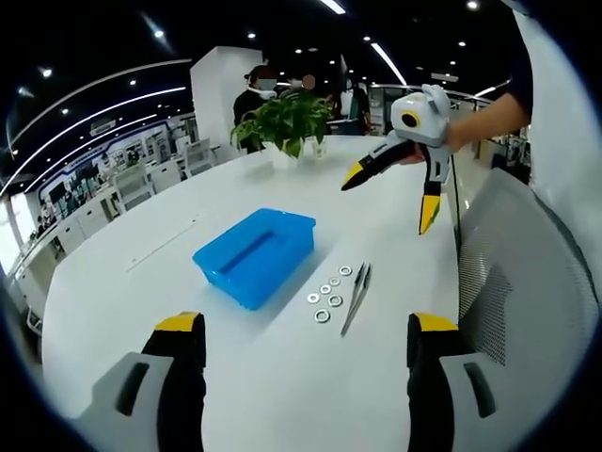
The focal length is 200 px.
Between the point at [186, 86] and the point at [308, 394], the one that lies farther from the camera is the point at [186, 86].
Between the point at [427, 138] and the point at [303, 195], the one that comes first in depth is the point at [427, 138].
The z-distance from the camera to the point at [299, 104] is 25 inches.
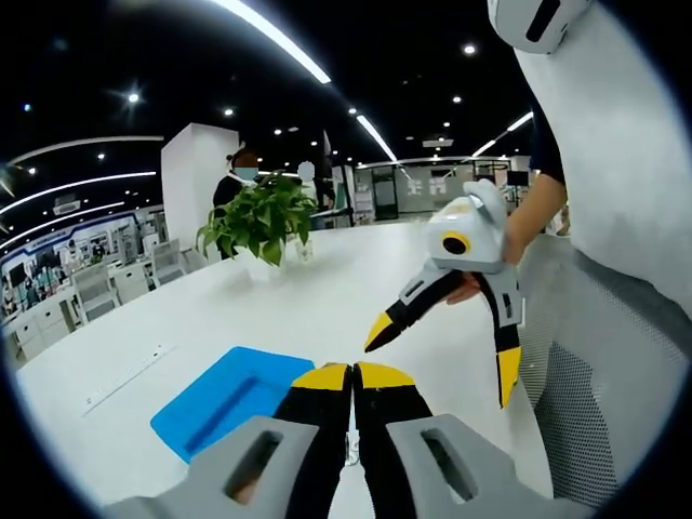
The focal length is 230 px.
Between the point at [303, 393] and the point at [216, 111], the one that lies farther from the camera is the point at [216, 111].
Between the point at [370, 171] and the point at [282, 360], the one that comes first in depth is the point at [282, 360].
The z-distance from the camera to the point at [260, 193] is 26 inches.
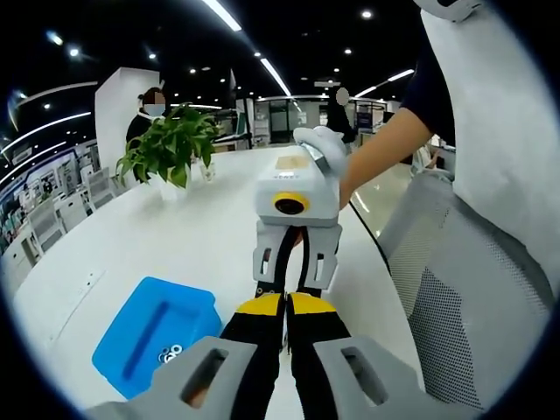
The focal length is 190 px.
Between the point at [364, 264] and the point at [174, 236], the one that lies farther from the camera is the point at [174, 236].
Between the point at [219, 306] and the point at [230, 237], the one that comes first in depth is the point at [219, 306].
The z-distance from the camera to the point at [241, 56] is 112 inches.
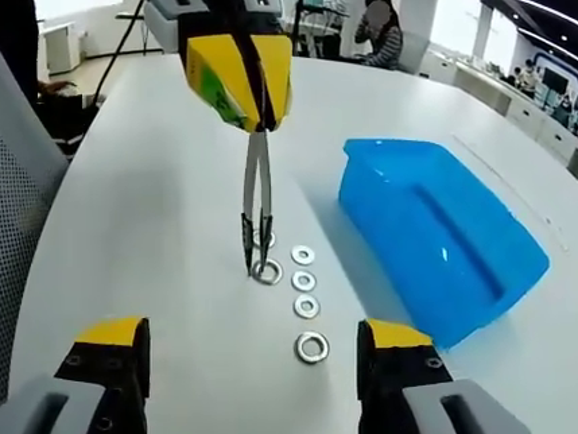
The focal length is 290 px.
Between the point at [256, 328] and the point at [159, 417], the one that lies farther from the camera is the point at [256, 328].
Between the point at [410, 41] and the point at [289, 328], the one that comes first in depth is the point at [289, 328].
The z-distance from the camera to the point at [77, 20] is 99 inches.
